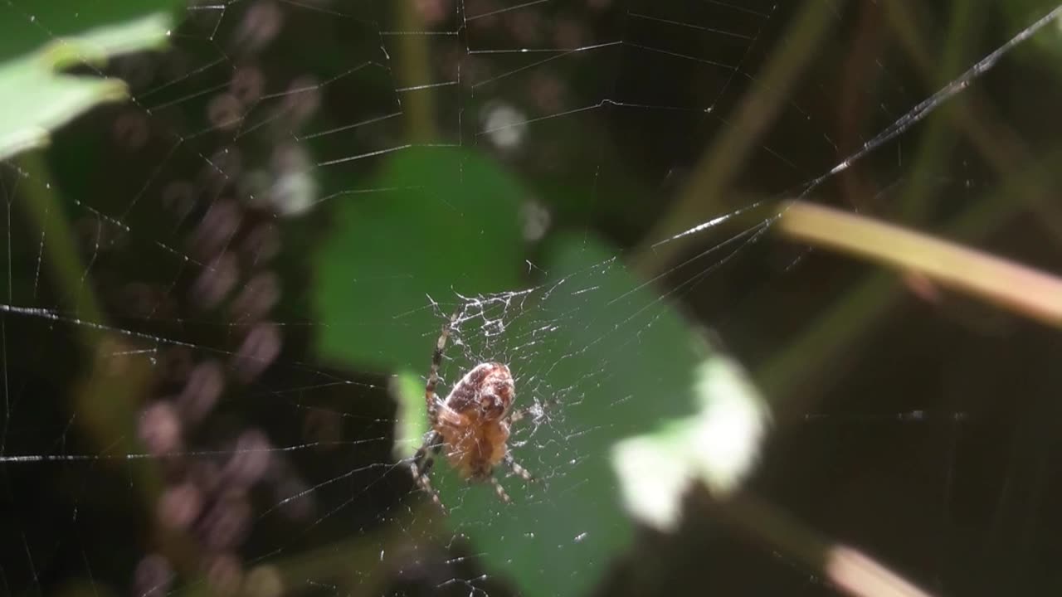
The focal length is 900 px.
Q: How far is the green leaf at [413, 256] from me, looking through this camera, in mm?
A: 108 millimeters.
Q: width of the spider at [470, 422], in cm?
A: 1.3 centimeters.
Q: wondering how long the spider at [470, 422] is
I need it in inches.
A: 1.1 inches.
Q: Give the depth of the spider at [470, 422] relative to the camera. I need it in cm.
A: 12.6 centimeters.
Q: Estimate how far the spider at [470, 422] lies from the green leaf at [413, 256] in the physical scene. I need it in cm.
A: 2.9 centimeters.
